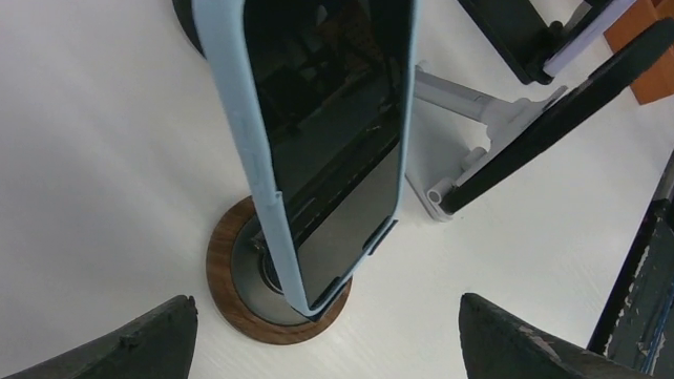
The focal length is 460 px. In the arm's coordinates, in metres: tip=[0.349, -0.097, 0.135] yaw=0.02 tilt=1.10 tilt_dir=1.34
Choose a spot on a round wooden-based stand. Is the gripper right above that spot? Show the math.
Round wooden-based stand: at (251, 303)
Spot straight below the gripper: (282, 307)
Offset right in the picture ≈ 0.009 m (measured parallel to the ground, though from here the point appears left of the landing spot)
Offset up in the picture ≈ 0.004 m
Picture right, in the arm's axes = (cos(yaw), sin(yaw)) = (cos(0.02), sin(0.02)) = (1.000, 0.020)
Picture up, in the arm's axes = (-sin(yaw), cos(yaw)) = (-0.020, 1.000)
Move = offset right × picture right + offset up × picture up = 0.009 × (1.000, 0.020) + 0.004 × (-0.020, 1.000) = (0.009, 0.004) m
Goal = tip + move = (0.349, -0.097) + (0.009, 0.004) = (0.358, -0.093) m
Length of the move = √(0.009² + 0.004²) = 0.010 m
Lined up (within 0.02 m)? 0.010 < 0.02, so yes
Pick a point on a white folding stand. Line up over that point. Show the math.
White folding stand: at (443, 161)
Spot straight below the gripper: (282, 307)
Offset right in the picture ≈ 0.163 m
Offset up in the picture ≈ 0.116 m
Picture right, in the arm's axes = (cos(yaw), sin(yaw)) = (cos(0.02), sin(0.02)) = (1.000, 0.020)
Picture up, in the arm's axes = (-sin(yaw), cos(yaw)) = (-0.020, 1.000)
Move = offset right × picture right + offset up × picture up = 0.163 × (1.000, 0.020) + 0.116 × (-0.020, 1.000) = (0.161, 0.119) m
Goal = tip + move = (0.349, -0.097) + (0.161, 0.119) = (0.510, 0.022) m
Length of the move = √(0.161² + 0.119²) = 0.200 m
Lined up before the move (within 0.02 m)? 0.200 ≥ 0.02, so no
